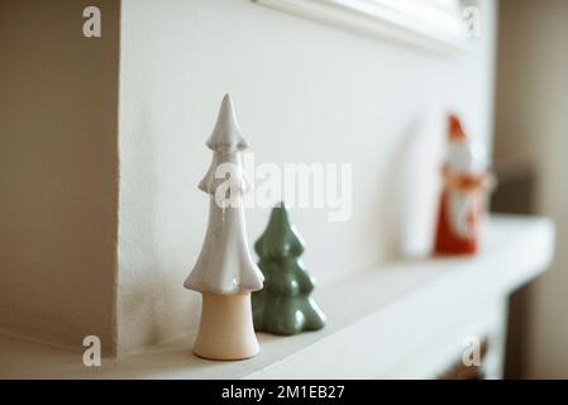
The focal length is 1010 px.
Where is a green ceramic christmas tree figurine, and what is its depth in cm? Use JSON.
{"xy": [284, 281], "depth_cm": 76.6}
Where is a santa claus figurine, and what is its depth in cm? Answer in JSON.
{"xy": [462, 194], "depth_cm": 107.5}
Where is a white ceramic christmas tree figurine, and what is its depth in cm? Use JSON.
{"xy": [227, 252], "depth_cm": 69.9}
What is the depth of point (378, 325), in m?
0.848
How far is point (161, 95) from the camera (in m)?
0.721
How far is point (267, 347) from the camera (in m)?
0.739
